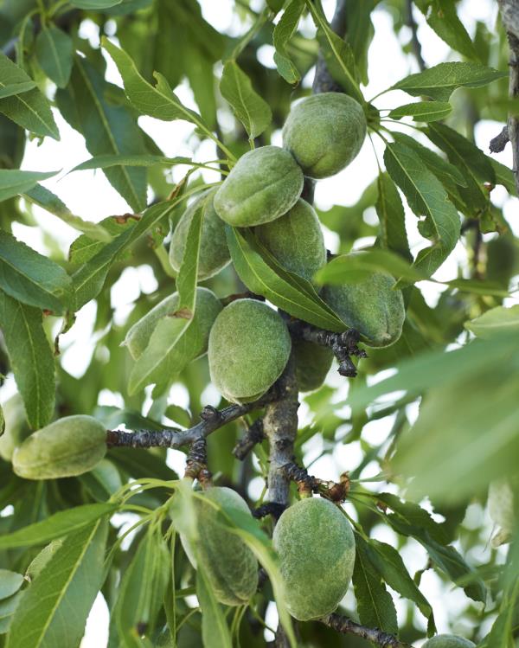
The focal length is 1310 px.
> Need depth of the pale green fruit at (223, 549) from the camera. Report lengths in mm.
I'd say 388 mm.
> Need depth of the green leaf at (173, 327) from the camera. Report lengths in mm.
I'd say 432 mm.
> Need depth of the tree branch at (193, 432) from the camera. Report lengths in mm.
I'd say 438 mm.
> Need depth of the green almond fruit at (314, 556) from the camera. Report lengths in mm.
I'd say 406 mm.
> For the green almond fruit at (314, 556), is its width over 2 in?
No.
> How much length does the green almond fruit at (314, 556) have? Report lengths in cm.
About 3.7 cm.
